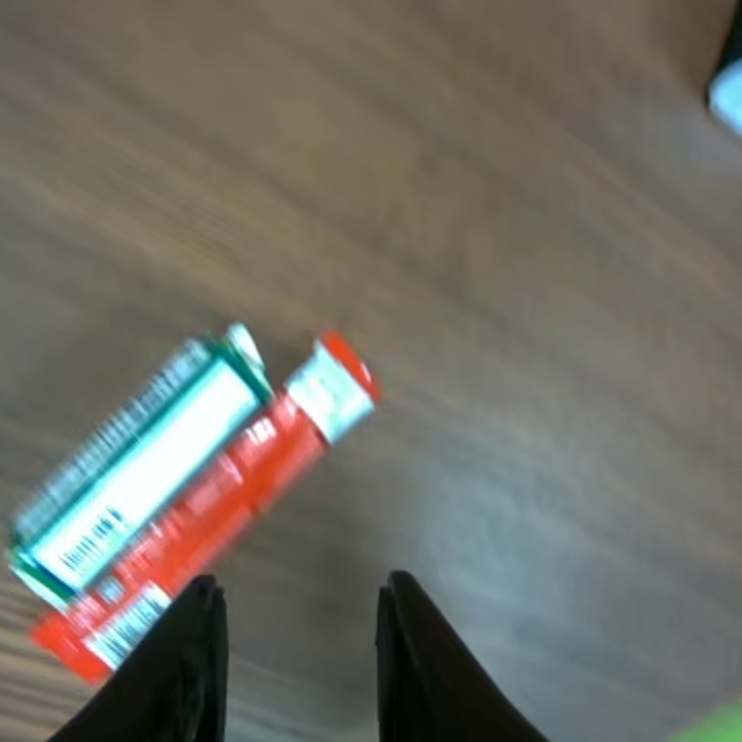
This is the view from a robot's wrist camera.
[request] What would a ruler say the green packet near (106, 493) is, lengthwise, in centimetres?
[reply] 10.0 centimetres
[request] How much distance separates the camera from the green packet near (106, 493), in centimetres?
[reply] 20.5 centimetres
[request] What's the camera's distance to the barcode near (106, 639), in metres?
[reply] 0.235 metres
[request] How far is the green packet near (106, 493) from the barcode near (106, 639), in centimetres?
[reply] 6.6 centimetres
